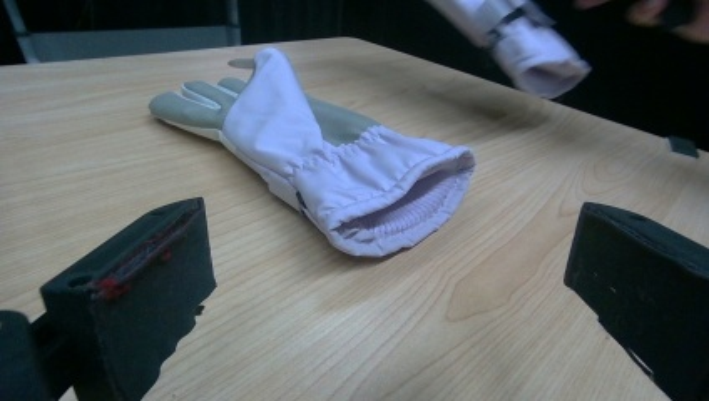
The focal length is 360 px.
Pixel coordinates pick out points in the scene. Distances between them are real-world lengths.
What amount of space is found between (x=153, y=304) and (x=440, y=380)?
0.365 feet

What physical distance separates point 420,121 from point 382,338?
0.805 feet

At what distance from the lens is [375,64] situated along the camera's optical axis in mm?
508

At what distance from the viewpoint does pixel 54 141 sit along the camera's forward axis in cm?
25.4

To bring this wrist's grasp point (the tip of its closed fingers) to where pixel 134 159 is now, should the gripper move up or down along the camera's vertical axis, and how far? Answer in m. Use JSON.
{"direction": "up", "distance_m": 0.035}

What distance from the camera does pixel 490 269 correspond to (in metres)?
0.19

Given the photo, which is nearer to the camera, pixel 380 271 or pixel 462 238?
pixel 380 271

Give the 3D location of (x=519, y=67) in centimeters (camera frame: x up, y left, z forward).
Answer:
(11.2, -13.8, 30.2)

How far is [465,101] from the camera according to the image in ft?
1.35

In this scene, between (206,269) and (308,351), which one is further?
(308,351)

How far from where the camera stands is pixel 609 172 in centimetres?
29.7

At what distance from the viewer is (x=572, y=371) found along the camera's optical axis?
146 millimetres

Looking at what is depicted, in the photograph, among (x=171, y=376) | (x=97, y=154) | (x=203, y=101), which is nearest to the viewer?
(x=171, y=376)

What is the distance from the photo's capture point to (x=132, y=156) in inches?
9.75

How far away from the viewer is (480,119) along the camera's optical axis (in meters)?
0.37

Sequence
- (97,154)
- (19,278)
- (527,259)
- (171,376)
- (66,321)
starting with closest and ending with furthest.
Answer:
(66,321) < (171,376) < (19,278) < (527,259) < (97,154)

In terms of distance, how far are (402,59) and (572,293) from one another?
17.73 inches

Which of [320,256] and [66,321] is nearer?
[66,321]

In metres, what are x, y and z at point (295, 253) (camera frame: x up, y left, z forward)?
(-0.027, 0.030, 0.186)

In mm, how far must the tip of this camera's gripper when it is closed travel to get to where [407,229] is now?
87

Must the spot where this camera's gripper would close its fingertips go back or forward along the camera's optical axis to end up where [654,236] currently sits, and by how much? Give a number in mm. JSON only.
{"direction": "back", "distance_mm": 45}

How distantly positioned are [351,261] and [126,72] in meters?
0.36

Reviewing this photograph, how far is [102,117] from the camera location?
291 mm

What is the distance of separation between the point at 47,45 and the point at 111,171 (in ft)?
3.24

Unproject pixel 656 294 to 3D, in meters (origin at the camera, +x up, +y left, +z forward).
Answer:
(-0.017, -0.055, 0.066)

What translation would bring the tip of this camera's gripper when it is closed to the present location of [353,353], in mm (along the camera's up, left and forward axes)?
(-53, 10, 29)

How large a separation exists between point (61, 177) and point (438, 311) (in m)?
0.23
